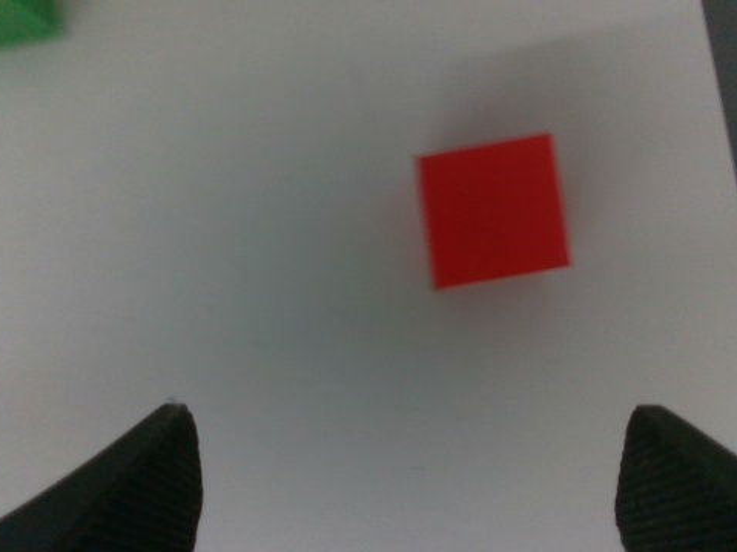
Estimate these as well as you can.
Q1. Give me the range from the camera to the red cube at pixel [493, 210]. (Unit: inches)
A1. I'd estimate 9.6 in.

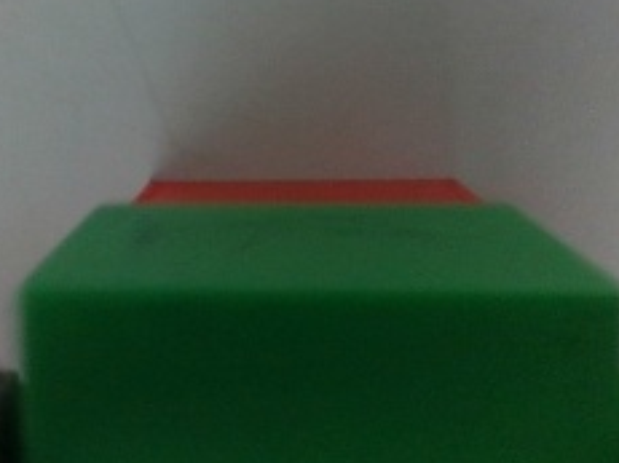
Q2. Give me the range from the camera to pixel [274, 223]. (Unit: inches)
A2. I'd estimate 5.8 in.

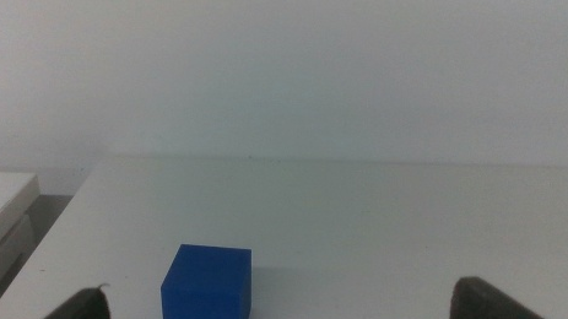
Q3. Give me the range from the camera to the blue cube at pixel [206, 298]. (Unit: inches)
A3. I'd estimate 13.3 in.

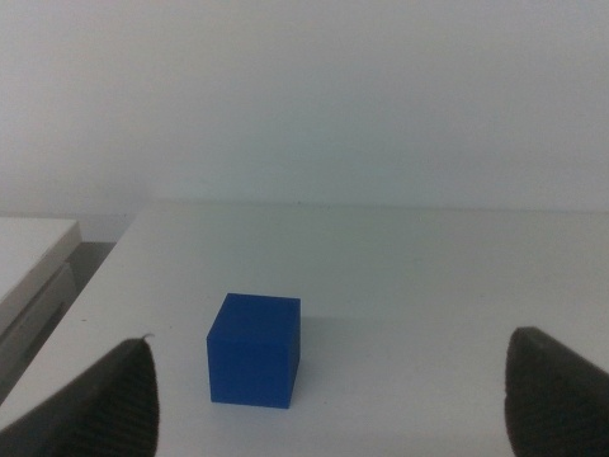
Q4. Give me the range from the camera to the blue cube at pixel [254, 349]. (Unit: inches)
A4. I'd estimate 13.5 in.

